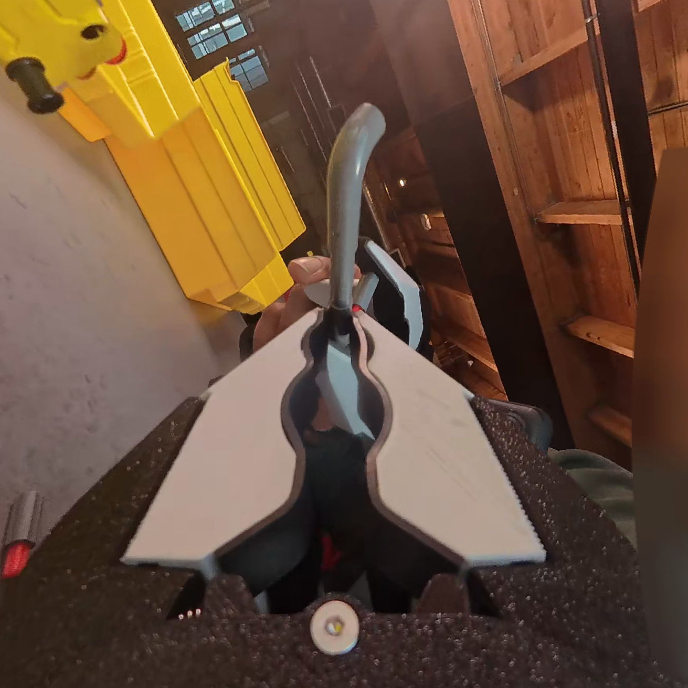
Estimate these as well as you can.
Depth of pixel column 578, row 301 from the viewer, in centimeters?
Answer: 441.0 cm
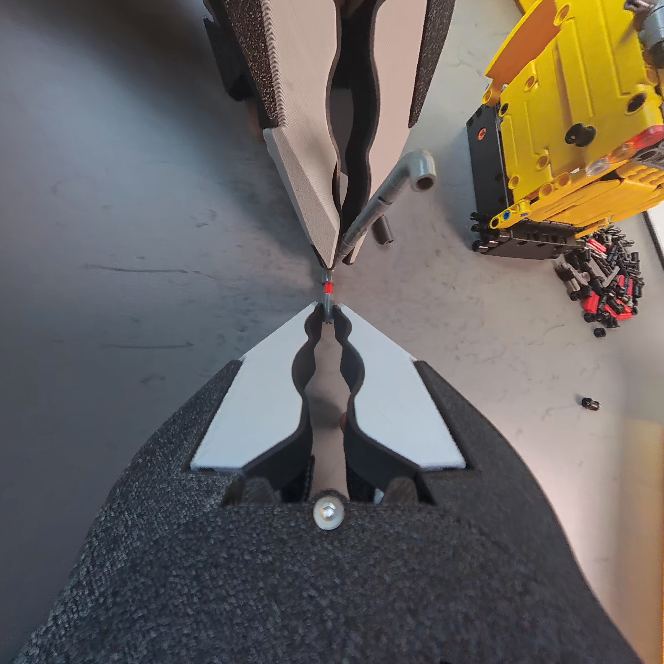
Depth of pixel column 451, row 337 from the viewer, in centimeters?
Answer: 17.8 cm
